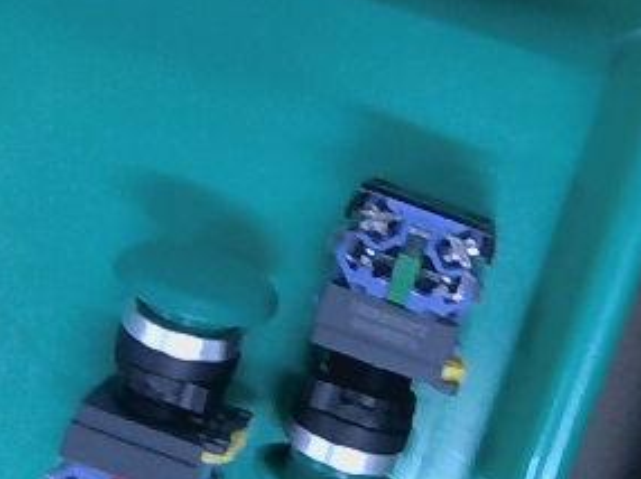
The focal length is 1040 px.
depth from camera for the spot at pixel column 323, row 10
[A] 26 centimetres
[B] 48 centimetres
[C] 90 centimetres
A
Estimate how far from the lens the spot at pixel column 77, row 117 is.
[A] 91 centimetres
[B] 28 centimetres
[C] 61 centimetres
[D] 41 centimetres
B
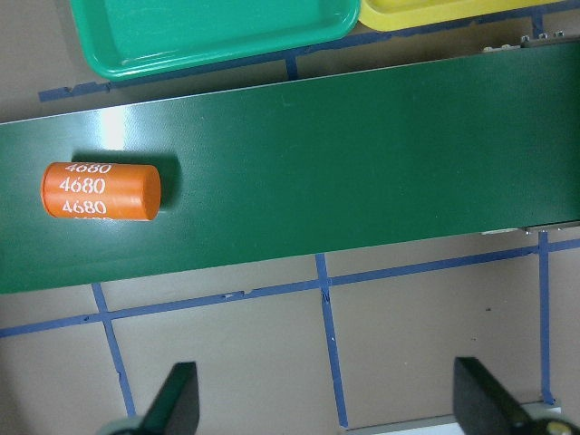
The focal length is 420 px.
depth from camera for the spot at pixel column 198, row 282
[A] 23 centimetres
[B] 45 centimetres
B
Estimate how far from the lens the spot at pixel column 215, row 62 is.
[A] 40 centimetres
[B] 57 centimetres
A
